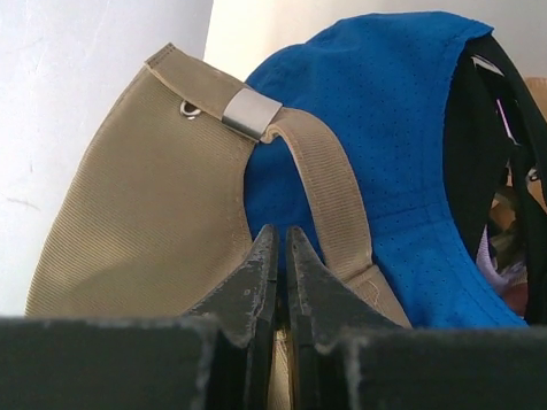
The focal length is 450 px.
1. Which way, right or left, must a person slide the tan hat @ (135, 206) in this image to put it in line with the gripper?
right
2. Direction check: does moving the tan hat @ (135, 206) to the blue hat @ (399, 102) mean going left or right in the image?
right
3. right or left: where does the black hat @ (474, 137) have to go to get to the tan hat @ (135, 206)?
left
